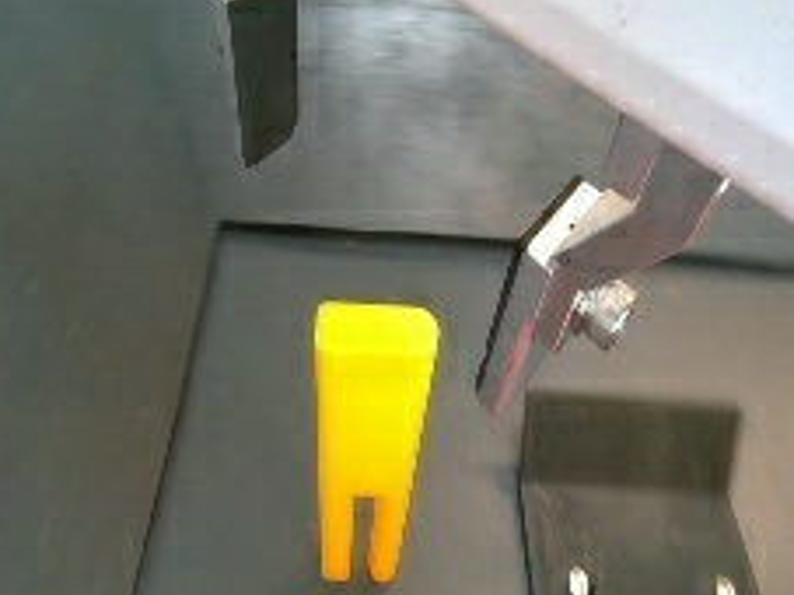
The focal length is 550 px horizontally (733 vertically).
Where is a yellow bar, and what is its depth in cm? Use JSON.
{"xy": [376, 365], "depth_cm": 17.6}
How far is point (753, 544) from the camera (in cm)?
30.3
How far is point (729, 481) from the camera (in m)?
0.306
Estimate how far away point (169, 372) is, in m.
0.336
